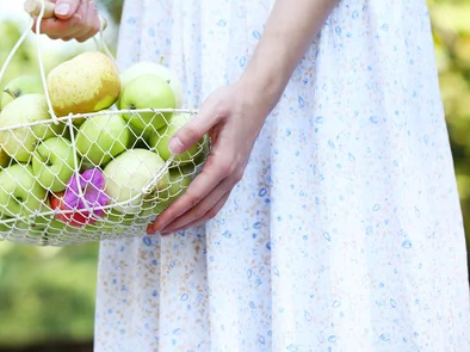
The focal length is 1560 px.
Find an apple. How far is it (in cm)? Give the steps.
Location: (84, 84)
Edge pixels: (50, 97), (117, 72)
Apparent span = √((117 − 50)² + (97 − 72)²) = 72 px
Real span ≈ 7.7 cm
Distance from the camera = focal length × real span ÷ apparent span = 1560 × 7.7 ÷ 72 = 166.8 cm
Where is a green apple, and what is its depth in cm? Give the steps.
Location: (25, 134)
Edge pixels: (8, 154), (43, 94)
Apparent span = √((43 − 8)² + (154 − 94)²) = 69 px
Real span ≈ 7.4 cm
Distance from the camera = focal length × real span ÷ apparent span = 1560 × 7.4 ÷ 69 = 167.3 cm
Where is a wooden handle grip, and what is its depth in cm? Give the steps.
Location: (50, 11)
Edge pixels: (23, 5), (106, 24)
Apparent span = √((106 − 23)² + (24 − 5)²) = 85 px
Real span ≈ 9.8 cm
Distance from the camera = focal length × real span ÷ apparent span = 1560 × 9.8 ÷ 85 = 179.9 cm
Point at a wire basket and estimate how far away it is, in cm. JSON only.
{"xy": [66, 150], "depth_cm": 163.9}
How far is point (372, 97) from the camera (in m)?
1.74
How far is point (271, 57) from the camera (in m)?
1.67
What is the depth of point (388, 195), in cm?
171.6
